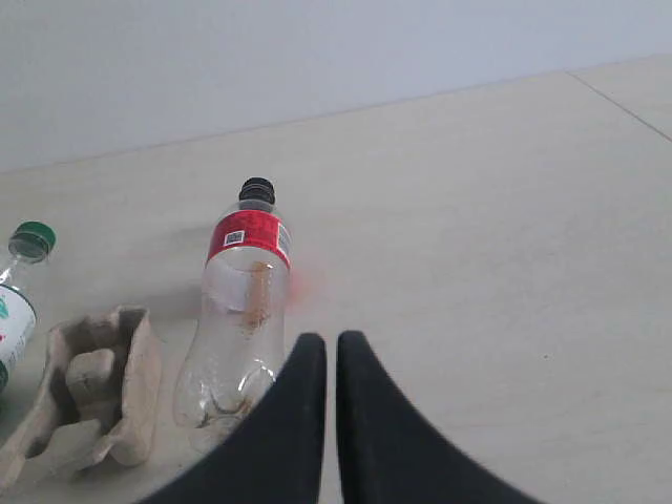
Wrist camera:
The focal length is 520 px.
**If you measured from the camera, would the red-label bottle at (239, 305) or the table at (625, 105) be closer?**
the red-label bottle

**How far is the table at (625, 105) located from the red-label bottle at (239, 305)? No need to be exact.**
47 cm

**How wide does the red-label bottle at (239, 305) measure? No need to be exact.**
6 cm

